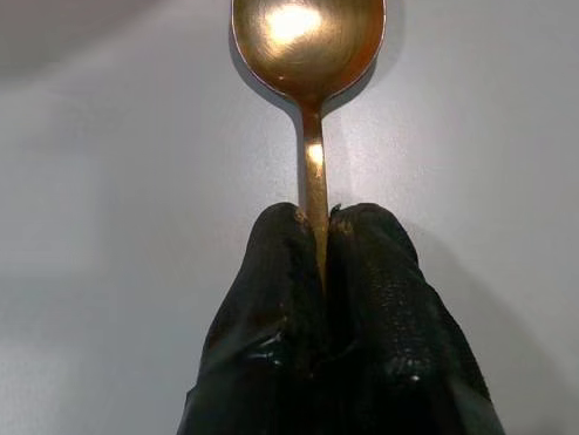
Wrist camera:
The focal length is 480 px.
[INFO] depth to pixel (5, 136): 11.6 centimeters
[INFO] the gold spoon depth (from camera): 11.0 centimeters
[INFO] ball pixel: no ball visible
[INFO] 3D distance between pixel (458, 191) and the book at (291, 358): book not visible
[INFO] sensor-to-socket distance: not in frame
